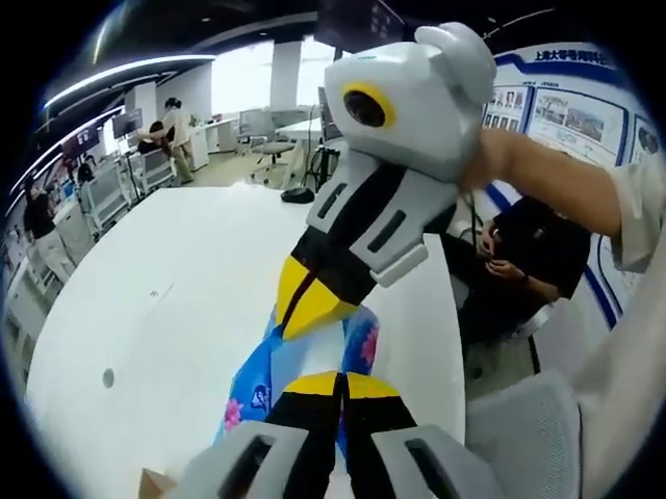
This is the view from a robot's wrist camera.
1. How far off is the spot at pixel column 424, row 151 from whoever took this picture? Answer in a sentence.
In this image, the depth of the spot at pixel column 424, row 151 is roughly 0.08 m.
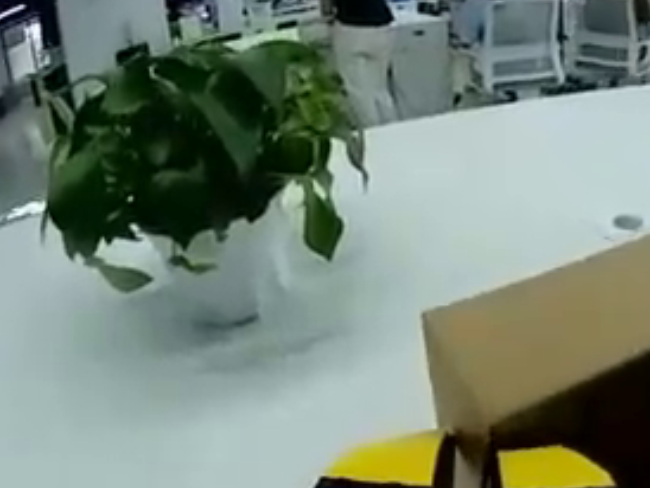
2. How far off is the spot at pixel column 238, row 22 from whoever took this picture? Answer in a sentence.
In this image, the depth of the spot at pixel column 238, row 22 is roughly 4.98 m.
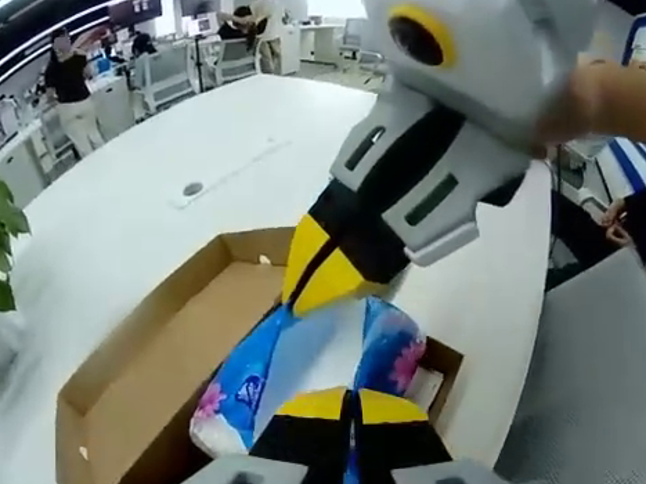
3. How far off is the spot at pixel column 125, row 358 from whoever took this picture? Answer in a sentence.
In this image, the depth of the spot at pixel column 125, row 358 is roughly 0.26 m.
